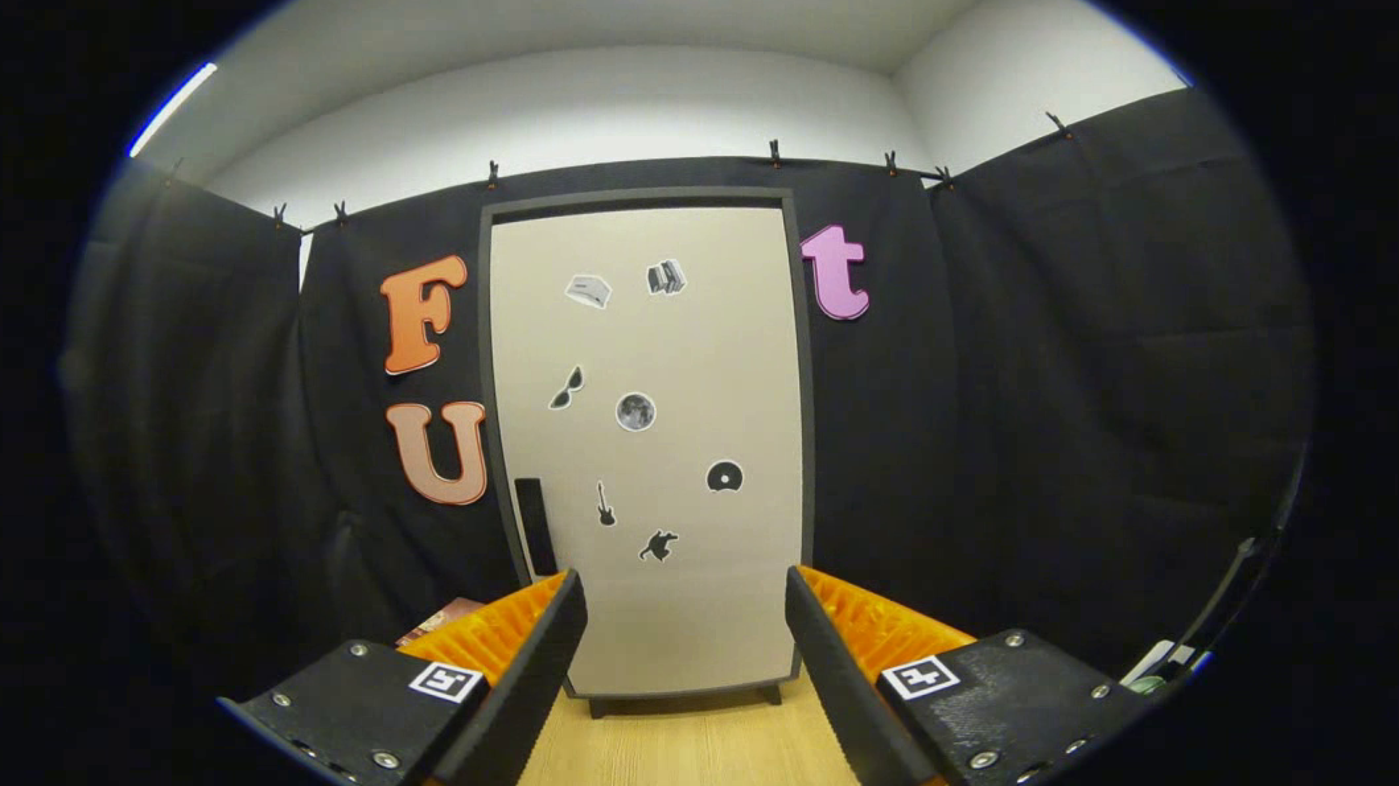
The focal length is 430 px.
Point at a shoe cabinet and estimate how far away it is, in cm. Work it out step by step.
Position in the image: (649, 432)
Edge pixels: (501, 453), (805, 436)
Size in pixels = sqrt((805 - 501)**2 + (453 - 436)**2) = 304 px
True size ~ 38.9 cm
Distance from the camera = focal length * true size / size in pixels = 430 * 38.9 / 304 = 55.0 cm
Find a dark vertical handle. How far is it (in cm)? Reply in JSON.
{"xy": [534, 525], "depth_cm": 51.8}
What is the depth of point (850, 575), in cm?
121.5
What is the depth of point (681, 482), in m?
0.53
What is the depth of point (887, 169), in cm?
115.2
